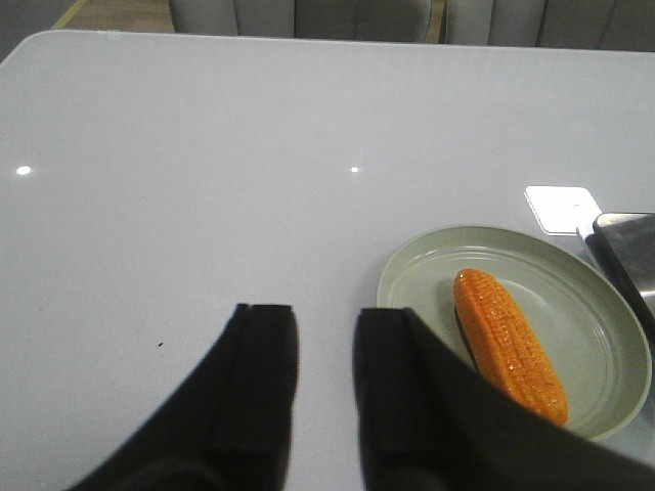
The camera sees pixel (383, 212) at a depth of 0.505 meters.
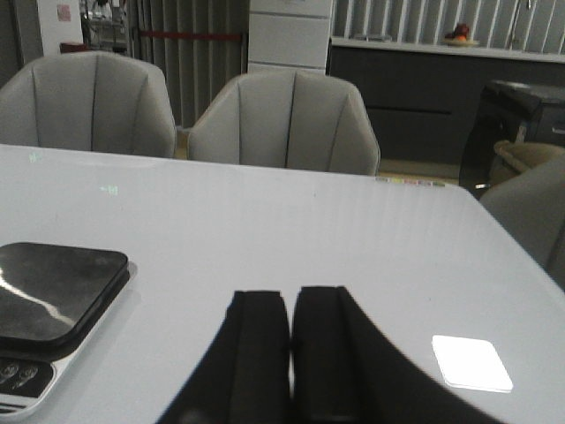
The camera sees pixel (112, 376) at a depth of 0.359 meters.
